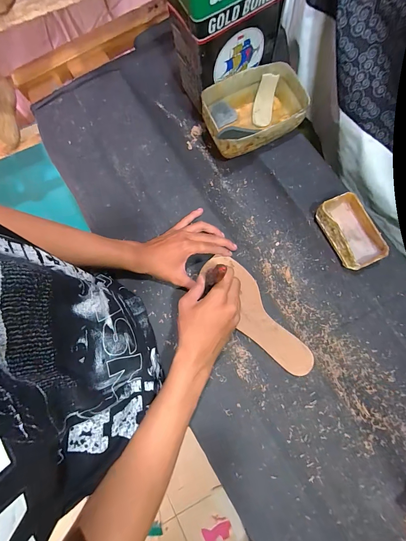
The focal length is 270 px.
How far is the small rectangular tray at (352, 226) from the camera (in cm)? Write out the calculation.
Endpoints: (330, 198), (371, 264)
Actual size ≈ 13.6 cm
Apparent size = √((371 − 330)² + (264 − 198)²) = 78 px
Distance = focal length × actual size / apparent size = 270 × 13.6 / 78 = 47.1 cm
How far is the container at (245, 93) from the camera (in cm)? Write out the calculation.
Endpoints: (207, 131), (301, 84)
Actual size ≈ 19.7 cm
Apparent size = √((301 − 207)² + (131 − 84)²) = 105 px
Distance = focal length × actual size / apparent size = 270 × 19.7 / 105 = 50.7 cm
